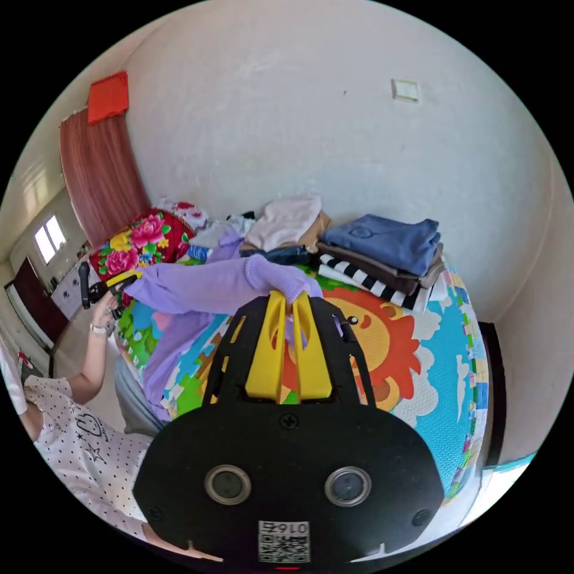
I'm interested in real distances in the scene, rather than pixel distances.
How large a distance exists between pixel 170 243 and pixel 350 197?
1203mm

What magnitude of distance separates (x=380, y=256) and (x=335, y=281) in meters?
0.20

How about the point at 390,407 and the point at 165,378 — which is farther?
the point at 165,378

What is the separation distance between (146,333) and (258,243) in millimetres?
680

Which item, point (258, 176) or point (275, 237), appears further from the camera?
point (258, 176)

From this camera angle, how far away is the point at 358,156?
617mm

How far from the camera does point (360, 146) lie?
57.6 centimetres

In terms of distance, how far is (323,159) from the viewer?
69.5 cm

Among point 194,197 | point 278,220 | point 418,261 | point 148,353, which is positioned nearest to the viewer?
point 418,261

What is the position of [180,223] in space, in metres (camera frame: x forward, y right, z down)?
(1.060, -0.817, -0.517)

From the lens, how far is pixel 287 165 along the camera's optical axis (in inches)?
30.97

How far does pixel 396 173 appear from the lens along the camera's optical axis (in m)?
0.59

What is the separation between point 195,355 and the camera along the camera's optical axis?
1.603 ft

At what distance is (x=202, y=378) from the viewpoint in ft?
1.39

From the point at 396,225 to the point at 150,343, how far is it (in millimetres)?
1169

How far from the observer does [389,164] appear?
579 millimetres

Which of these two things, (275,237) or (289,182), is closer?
(275,237)

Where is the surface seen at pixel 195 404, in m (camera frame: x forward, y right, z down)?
(0.368, -0.259, 0.315)

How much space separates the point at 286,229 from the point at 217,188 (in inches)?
31.35

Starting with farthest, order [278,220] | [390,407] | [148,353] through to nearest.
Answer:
[278,220]
[148,353]
[390,407]

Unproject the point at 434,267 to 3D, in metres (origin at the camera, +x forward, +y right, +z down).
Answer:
(0.422, 0.479, -0.079)

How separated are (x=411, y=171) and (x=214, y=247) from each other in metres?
1.10

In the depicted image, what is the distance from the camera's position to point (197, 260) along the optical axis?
3.212 ft
